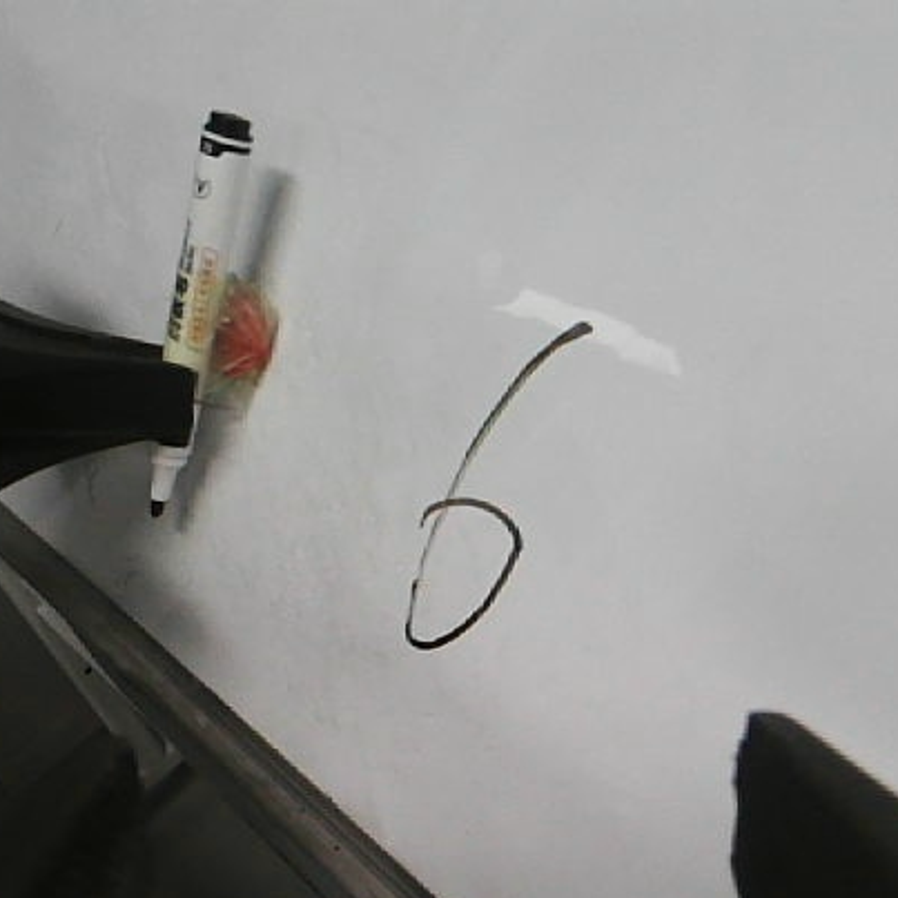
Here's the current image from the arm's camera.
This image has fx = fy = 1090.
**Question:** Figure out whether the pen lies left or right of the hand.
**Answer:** left

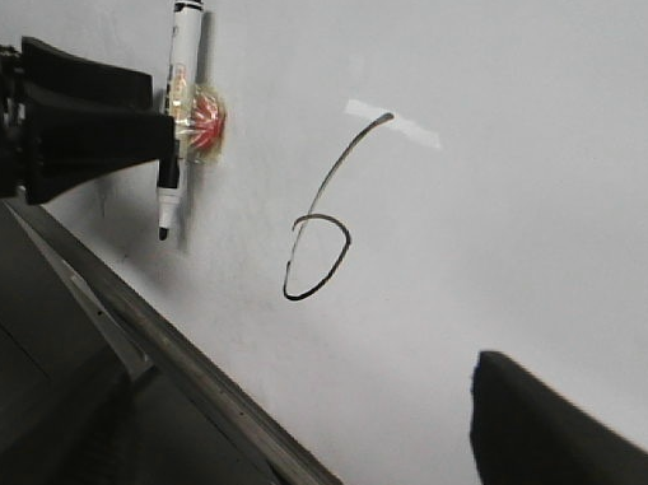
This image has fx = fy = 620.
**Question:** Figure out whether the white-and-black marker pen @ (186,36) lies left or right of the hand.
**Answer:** left

